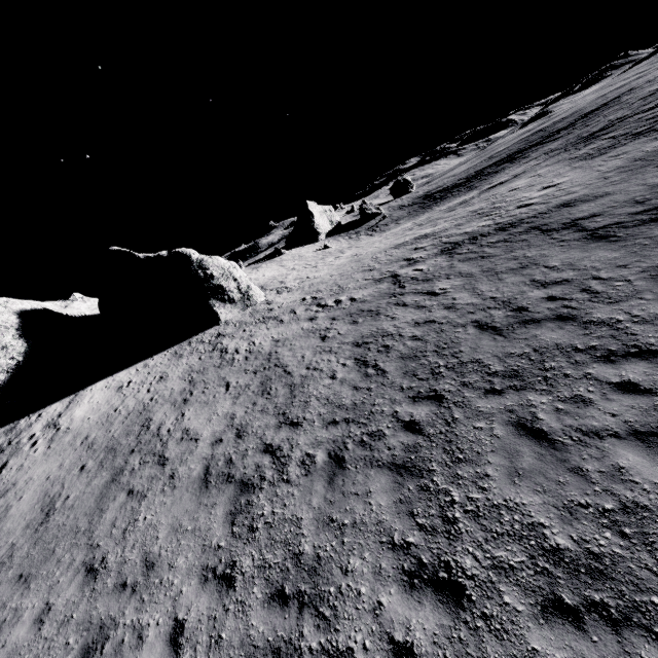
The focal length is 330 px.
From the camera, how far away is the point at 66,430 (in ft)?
52.6

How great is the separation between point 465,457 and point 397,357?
4.53 meters

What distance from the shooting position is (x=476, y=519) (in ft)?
17.2

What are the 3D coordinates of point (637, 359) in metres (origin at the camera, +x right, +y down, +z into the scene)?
(6.06, 0.59, 6.45)

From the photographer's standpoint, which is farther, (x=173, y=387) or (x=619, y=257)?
(x=173, y=387)

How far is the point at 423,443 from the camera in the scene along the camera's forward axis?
7.07 meters

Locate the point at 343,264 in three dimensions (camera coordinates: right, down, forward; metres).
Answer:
(1.26, -5.45, 27.91)

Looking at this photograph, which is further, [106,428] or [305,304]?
[305,304]

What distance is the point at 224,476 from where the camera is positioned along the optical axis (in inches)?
353

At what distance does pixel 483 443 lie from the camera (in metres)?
6.41

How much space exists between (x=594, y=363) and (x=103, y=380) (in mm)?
23621

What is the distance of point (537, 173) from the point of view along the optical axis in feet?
88.0

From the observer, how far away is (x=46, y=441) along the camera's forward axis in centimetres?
1560

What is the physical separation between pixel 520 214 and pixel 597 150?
10.9 m

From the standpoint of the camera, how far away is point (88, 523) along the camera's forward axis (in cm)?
948

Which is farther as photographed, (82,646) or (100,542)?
(100,542)

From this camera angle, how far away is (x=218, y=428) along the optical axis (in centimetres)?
1137

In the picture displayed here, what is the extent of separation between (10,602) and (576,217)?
72.4 ft

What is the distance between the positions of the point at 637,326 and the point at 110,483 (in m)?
15.3

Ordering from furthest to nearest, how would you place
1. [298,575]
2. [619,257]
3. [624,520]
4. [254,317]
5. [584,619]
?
[254,317]
[619,257]
[298,575]
[624,520]
[584,619]

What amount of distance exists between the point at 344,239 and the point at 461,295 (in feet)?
158

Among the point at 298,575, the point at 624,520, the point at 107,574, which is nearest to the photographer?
the point at 624,520

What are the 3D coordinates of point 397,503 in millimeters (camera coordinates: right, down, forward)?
(1270, 3238, 6113)
